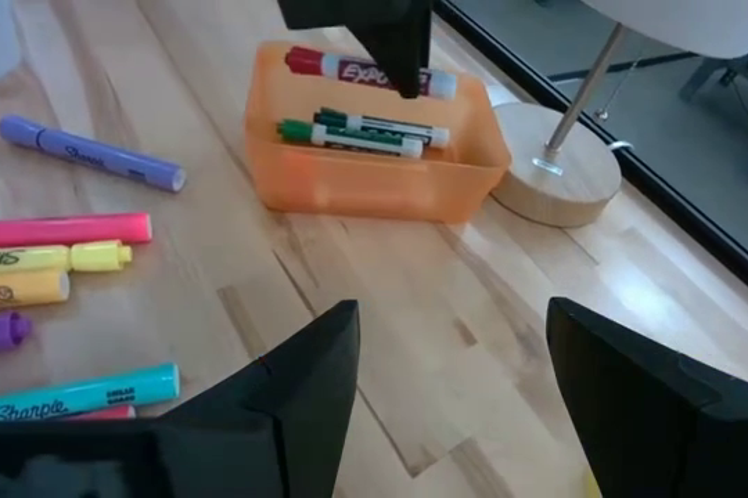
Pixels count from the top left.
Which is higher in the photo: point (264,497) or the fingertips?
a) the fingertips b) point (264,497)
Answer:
a
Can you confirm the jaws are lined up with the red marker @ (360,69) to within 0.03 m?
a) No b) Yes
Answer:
a
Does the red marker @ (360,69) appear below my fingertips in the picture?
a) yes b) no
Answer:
b
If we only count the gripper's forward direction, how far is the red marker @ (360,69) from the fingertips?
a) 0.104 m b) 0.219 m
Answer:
b
